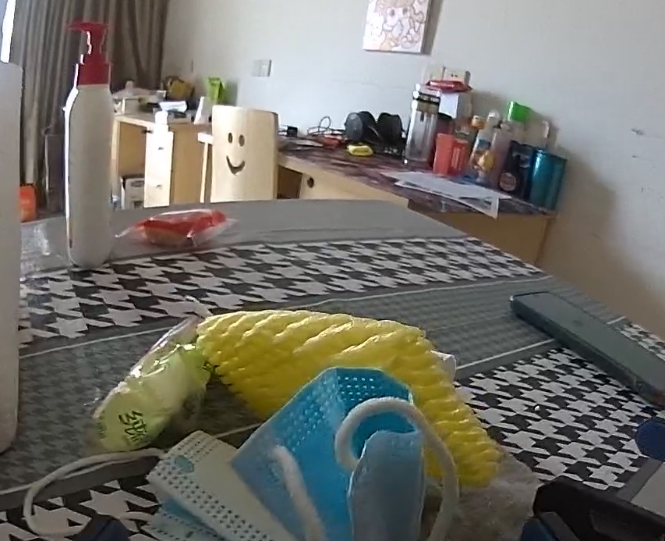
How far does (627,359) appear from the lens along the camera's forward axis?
323mm

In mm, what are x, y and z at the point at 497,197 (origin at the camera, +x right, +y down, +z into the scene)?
(374, -180, 1052)

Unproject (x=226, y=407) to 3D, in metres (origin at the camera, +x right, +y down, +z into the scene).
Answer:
(-0.050, 0.063, 0.214)

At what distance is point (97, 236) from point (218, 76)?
2.576 metres

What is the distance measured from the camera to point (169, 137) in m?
1.745

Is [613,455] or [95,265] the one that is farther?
[95,265]

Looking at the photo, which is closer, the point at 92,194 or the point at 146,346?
the point at 146,346

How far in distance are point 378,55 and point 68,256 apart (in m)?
1.528

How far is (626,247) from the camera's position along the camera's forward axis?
3.376 ft

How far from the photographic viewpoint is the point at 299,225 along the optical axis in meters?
0.534

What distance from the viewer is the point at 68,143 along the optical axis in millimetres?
318

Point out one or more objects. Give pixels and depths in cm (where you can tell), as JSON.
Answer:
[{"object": "yellow foam net", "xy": [320, 342]}, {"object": "red packet", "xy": [180, 226], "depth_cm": 40.5}, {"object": "white pump bottle", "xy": [90, 163], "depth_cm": 32.6}, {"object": "green packet", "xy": [153, 397], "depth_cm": 17.1}]

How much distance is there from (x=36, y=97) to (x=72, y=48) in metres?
0.448

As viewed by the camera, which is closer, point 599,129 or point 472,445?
point 472,445

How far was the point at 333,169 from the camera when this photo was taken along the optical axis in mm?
983

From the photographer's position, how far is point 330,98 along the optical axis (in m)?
1.856

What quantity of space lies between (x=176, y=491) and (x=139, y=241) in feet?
1.044

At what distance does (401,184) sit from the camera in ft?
3.098
